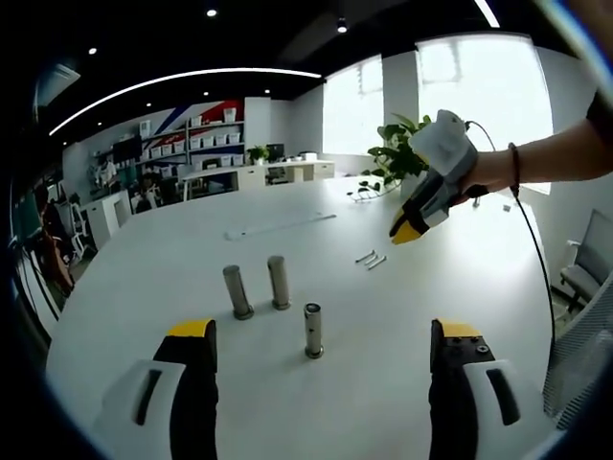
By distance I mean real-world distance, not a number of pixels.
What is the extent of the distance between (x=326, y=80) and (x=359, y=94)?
1.26 metres

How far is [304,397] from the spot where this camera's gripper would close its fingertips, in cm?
8.0

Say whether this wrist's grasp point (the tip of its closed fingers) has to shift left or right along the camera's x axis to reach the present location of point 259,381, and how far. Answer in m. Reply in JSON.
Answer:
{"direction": "left", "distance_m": 0.057}

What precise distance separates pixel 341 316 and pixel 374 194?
0.69m

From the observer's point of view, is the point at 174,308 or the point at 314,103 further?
the point at 314,103

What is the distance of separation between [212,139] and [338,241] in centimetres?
494.4

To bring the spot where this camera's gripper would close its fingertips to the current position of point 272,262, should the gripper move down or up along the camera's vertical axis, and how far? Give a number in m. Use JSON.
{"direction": "up", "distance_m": 0.028}

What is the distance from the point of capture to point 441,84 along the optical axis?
1661 mm

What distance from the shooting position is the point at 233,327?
7.78 inches

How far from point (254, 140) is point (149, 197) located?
114.40 inches

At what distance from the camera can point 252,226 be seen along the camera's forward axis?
48.4 cm

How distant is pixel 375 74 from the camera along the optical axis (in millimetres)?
2479

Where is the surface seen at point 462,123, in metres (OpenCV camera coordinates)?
(0.155, -0.120, 0.155)

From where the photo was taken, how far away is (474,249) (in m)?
0.36

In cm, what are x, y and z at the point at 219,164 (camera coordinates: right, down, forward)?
(-240.9, -166.7, 429.6)

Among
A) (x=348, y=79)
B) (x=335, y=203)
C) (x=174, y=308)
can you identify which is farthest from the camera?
(x=348, y=79)

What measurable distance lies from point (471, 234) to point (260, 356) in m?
0.56

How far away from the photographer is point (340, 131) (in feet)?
11.77

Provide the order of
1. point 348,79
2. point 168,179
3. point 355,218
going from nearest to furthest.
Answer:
point 355,218, point 348,79, point 168,179

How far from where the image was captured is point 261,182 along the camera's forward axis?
2742mm

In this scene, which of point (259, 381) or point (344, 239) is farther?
point (344, 239)

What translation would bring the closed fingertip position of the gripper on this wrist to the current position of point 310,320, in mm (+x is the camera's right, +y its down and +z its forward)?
(-10, 10, 34)

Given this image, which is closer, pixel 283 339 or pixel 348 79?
pixel 283 339

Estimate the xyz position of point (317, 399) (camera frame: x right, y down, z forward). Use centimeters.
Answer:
(-0.2, 13.7, 12.6)

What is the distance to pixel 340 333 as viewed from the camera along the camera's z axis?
0.20 m

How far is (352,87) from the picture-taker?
9.826ft

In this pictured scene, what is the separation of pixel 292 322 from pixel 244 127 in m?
5.30
